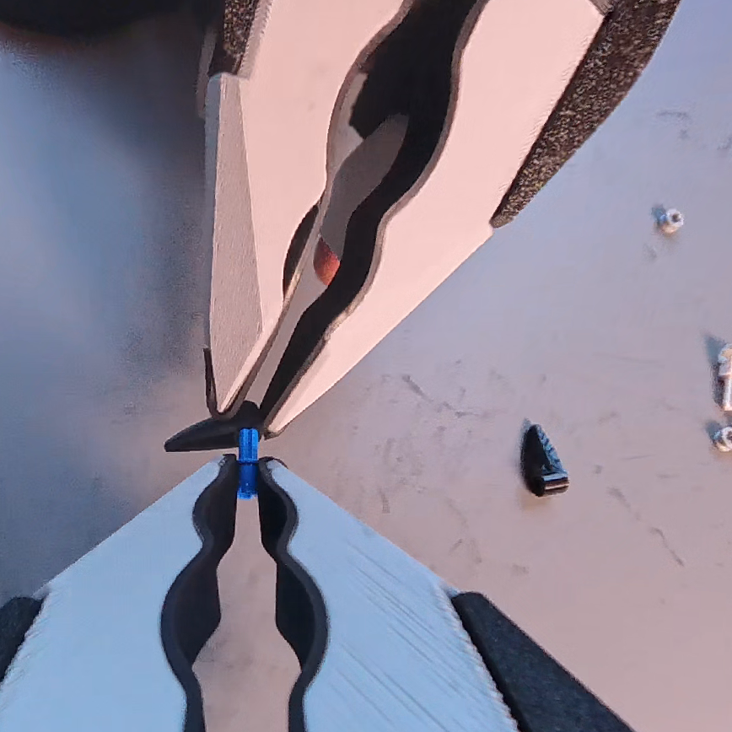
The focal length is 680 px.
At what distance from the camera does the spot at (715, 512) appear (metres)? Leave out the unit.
0.237

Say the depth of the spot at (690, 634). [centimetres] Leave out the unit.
21.1

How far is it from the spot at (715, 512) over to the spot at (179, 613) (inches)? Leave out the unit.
8.0

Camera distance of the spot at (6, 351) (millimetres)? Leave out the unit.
165

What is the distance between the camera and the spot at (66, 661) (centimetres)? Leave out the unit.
7.3

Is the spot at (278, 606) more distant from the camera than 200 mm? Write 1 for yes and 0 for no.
0

